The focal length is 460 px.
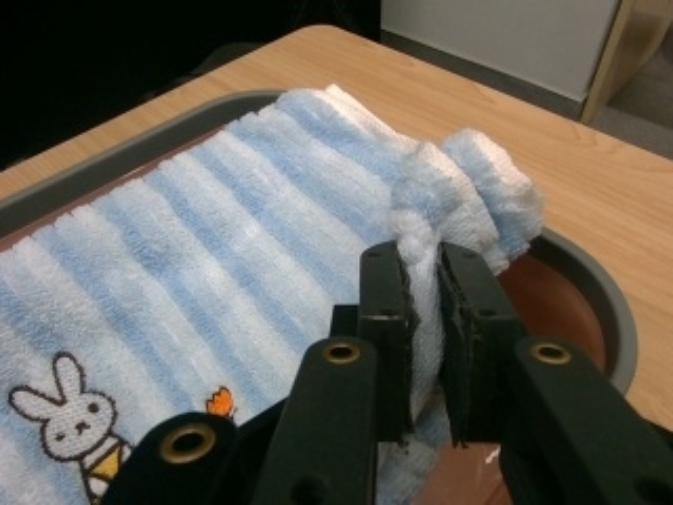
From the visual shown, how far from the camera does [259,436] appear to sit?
6.4 centimetres

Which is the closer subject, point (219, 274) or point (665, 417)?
point (219, 274)

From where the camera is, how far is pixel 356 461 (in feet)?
0.16

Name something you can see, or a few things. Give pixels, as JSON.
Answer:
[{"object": "towel", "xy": [459, 198]}]

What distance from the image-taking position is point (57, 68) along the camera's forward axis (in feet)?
3.90

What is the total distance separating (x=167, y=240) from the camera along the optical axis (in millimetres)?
149

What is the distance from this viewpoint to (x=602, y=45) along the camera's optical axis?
109.2 centimetres

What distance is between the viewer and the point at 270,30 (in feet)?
5.18

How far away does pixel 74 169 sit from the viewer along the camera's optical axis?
0.18 m

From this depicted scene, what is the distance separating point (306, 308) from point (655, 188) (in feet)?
0.86

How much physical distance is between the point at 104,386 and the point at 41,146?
140.1 centimetres

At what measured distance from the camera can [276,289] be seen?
133 mm

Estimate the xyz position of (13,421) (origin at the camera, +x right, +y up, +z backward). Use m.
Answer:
(-0.074, -0.039, -0.112)

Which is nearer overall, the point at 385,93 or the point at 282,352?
the point at 282,352

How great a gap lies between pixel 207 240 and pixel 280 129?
0.176ft

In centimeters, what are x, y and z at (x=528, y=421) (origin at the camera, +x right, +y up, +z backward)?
(2.6, -2.3, -6.0)

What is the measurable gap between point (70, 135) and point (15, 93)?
0.18m

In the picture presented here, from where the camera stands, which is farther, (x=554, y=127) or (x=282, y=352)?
(x=554, y=127)
